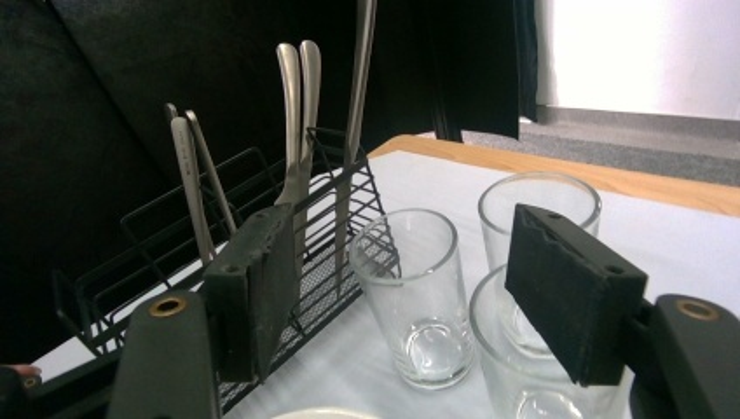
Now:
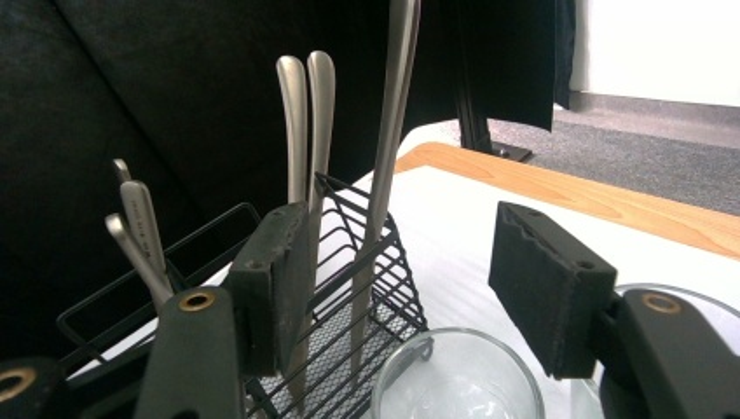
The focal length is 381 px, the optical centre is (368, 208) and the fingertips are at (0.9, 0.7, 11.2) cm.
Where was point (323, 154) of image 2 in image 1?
[312, 114]
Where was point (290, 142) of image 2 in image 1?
[287, 108]
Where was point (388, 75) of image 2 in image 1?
[356, 56]
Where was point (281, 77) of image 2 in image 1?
[280, 59]
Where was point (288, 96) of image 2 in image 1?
[285, 72]
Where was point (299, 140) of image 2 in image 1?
[294, 105]
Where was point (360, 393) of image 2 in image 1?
[343, 292]
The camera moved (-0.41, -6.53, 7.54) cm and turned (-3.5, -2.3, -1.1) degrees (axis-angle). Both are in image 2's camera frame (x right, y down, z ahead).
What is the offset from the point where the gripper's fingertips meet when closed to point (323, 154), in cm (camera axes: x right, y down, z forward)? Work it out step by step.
Match in image 1: (312, 114)
Lens distortion: small
Corrected for the turn = (312, 114) rotated by (3.5, 2.3, 1.1) degrees = (329, 89)
Shift in y = 89 - 154 = -65 px
Pixels from centre = 89 - 208 = -119 px
Depth = (focal length * move down - pixels from centre * move ahead) / shift = (381 * (-6.53) - (-119) * 7.54) / (-65) = (-2487.93 - (-897.26)) / (-65) = -1590.67 / (-65) = 24.5 cm
Right of the camera = (x - centre x) * depth / focal length = (323 - 368) * 24.5 / 381 = -2.9 cm
Down from the camera = (y - centre y) * depth / focal length = (154 - 208) * 24.5 / 381 = -3.5 cm
From the fingertips = (right, down, depth) - fingertips = (-2.9, -3.5, 24.5) - (0.9, 0.7, 11.2) = (-3.8, -4.2, 13.3) cm
Is that point where the fingertips would close? no
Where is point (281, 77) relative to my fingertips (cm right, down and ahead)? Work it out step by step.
Match in image 1: (280, 59)
Lens distortion: small
Corrected for the turn = (280, 59) rotated by (3.5, 2.3, 1.1) degrees = (297, 31)
Shift in y = 31 - 77 = -46 px
Pixels from centre = 31 - 208 = -177 px
Depth = (focal length * move down - pixels from centre * move ahead) / shift = (381 * (-6.53) - (-177) * 7.54) / (-46) = (-2487.93 - (-1334.58)) / (-46) = -1153.35 / (-46) = 25.1 cm
Right of the camera = (x - centre x) * depth / focal length = (281 - 368) * 25.1 / 381 = -5.7 cm
Down from the camera = (y - centre y) * depth / focal length = (77 - 208) * 25.1 / 381 = -8.6 cm
From the fingertips = (right, down, depth) - fingertips = (-5.7, -8.6, 25.1) - (0.9, 0.7, 11.2) = (-6.6, -9.3, 13.9) cm
Is that point where the fingertips would close? no
